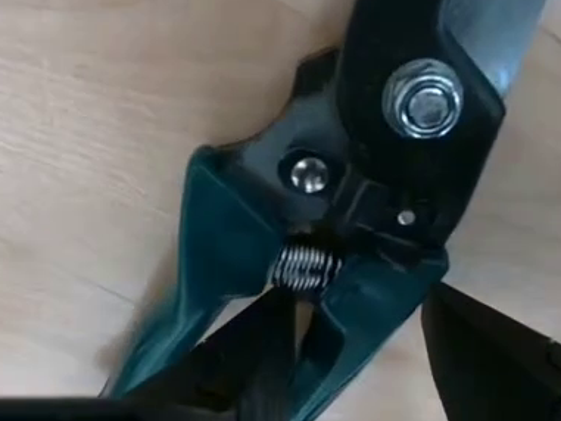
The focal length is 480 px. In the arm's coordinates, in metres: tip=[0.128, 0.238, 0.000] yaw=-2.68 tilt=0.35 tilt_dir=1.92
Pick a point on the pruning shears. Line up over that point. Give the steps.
Pruning shears: at (405, 143)
Spot straight below the gripper: (356, 298)
Gap right in the image ≈ 0.005 m
Gap up in the image ≈ 0.044 m
Image right, in the arm's axes = (cos(yaw), sin(yaw)) = (cos(-2.68), sin(-2.68)) = (-0.895, -0.445)
Image up, in the arm's axes = (-sin(yaw), cos(yaw)) = (0.445, -0.895)
Move = gap right × image right + gap up × image up = 0.005 × (-0.895, -0.445) + 0.044 × (0.445, -0.895) = (0.015, -0.042) m
Goal = tip + move = (0.128, 0.238) + (0.015, -0.042) = (0.143, 0.196) m
Distance to move = √(0.015² + (-0.042)²) = 0.045 m
Lined up before moving (within 0.02 m)? 0.045 ≥ 0.02, so no
